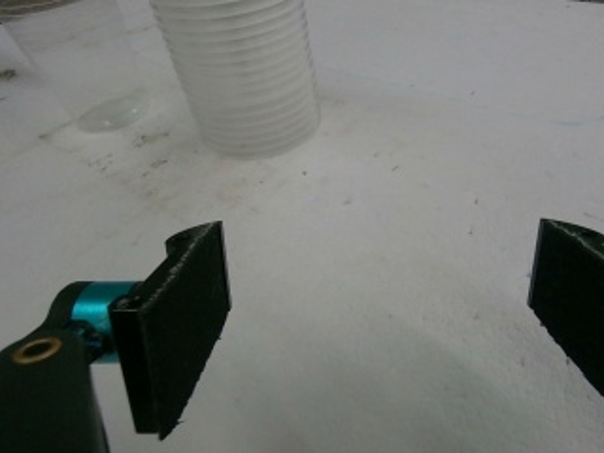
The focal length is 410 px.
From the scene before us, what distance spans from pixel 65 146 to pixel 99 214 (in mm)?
83

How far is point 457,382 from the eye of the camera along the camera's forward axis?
11.5 centimetres

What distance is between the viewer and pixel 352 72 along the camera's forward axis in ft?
0.902

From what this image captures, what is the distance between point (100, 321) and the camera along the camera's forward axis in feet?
0.236

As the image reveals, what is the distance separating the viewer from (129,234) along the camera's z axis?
18.6 cm

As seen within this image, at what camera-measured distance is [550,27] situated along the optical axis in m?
0.289

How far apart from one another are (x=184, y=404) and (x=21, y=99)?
0.335m

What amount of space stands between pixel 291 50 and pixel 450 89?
0.106 meters

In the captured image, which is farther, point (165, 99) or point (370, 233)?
point (165, 99)

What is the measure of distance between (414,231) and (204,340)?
0.101 m

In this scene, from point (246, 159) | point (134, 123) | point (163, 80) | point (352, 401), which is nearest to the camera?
point (352, 401)

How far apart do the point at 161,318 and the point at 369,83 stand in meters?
0.226

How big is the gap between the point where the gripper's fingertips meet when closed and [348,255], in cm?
4.6

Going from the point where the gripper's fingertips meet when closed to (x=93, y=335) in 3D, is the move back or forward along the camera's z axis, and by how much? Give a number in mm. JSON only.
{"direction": "back", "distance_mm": 40}

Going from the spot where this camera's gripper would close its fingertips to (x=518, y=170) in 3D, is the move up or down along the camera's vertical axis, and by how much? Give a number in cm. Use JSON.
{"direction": "up", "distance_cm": 3.2}

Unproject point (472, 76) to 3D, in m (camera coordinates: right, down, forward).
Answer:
(0.108, -0.095, 0.249)

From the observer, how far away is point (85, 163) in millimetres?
238

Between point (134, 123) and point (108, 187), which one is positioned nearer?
point (108, 187)

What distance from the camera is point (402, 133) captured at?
0.214 metres

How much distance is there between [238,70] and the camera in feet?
0.614

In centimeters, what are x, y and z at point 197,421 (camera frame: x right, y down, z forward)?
(-3.0, 5.6, 12.0)

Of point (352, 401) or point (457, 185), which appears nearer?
point (352, 401)

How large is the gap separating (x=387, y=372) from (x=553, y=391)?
0.046 meters

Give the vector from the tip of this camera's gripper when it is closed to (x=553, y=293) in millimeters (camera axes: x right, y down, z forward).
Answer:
(38, 8, -25)

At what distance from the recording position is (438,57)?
0.275 metres

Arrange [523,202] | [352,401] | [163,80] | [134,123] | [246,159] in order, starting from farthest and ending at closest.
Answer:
[163,80] > [134,123] > [246,159] > [523,202] > [352,401]

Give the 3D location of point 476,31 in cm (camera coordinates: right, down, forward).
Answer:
(13.3, -14.9, 30.1)
